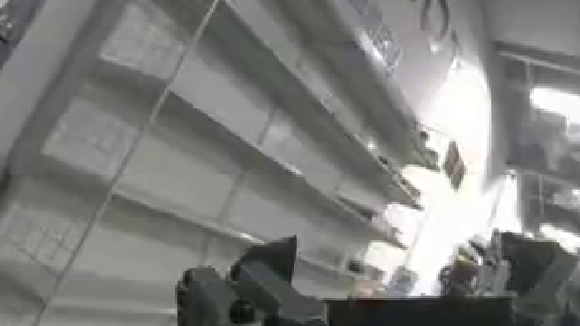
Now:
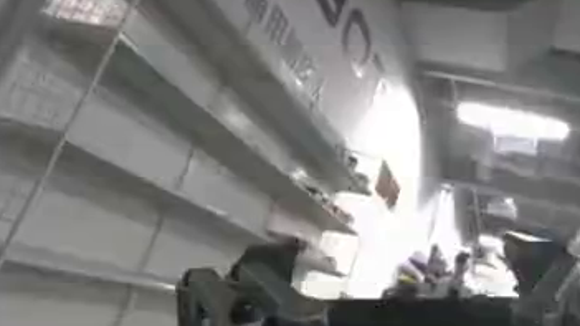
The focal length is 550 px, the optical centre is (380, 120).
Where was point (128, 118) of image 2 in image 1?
[219, 75]
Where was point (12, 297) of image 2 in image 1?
[111, 230]
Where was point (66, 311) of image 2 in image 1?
[155, 250]
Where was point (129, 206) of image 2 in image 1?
[215, 158]
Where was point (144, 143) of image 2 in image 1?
[232, 100]
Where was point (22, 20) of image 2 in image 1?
out of view
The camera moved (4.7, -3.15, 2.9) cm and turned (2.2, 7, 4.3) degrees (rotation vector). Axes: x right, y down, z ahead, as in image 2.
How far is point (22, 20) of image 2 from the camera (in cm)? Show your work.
In image 1: out of view, so can't triangulate
Estimated depth ≈ 153.8 cm
